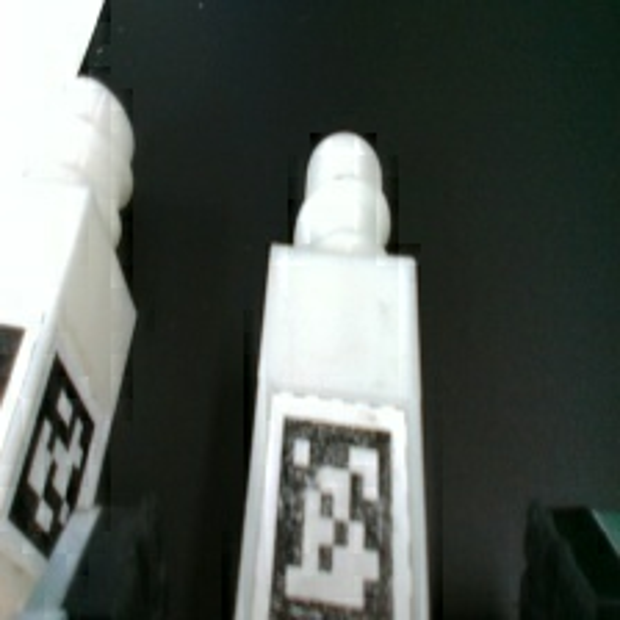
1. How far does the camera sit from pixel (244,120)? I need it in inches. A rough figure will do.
Roughly 6 in
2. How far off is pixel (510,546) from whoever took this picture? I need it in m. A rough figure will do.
Roughly 0.10 m
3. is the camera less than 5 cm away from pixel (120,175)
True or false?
False
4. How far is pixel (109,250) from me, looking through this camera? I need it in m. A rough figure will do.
Roughly 0.10 m
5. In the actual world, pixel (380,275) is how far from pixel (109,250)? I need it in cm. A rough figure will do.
Roughly 6 cm
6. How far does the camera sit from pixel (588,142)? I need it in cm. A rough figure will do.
Roughly 14 cm
